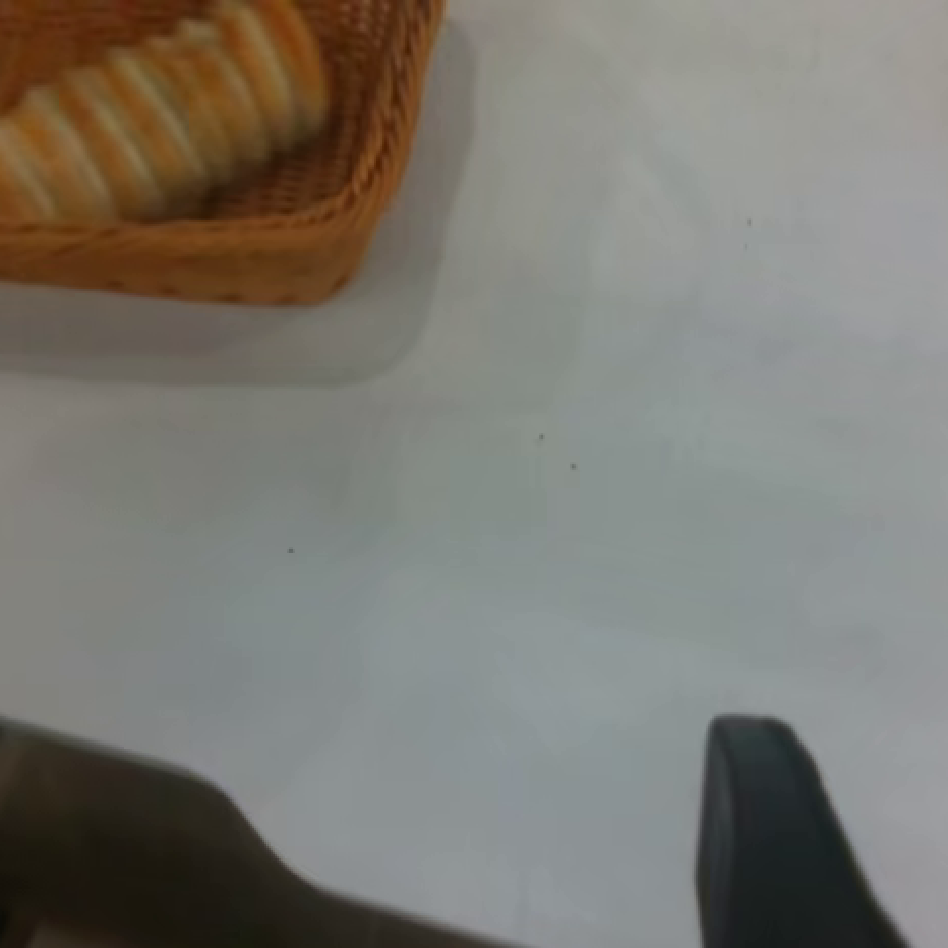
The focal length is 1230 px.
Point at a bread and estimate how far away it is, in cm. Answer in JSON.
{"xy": [147, 123], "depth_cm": 46.1}
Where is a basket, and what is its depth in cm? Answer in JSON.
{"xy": [106, 253], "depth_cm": 41.3}
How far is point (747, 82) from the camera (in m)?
0.543
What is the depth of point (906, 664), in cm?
43.0
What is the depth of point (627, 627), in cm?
43.8
